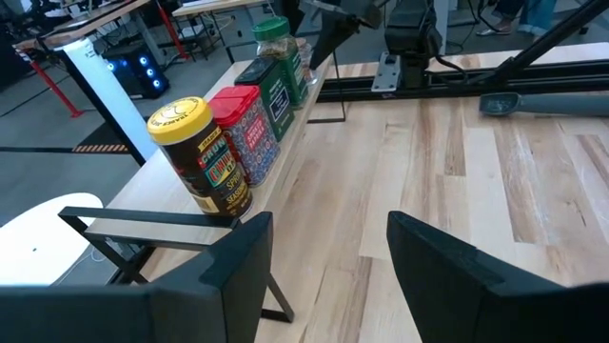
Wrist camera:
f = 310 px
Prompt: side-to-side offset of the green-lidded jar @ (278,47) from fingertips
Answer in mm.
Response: left: 44 millimeters

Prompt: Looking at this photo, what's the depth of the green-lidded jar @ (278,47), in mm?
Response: 355 millimeters

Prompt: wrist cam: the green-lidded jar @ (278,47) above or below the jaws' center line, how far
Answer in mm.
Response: up: 72 millimeters

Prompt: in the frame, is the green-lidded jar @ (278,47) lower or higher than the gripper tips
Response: higher

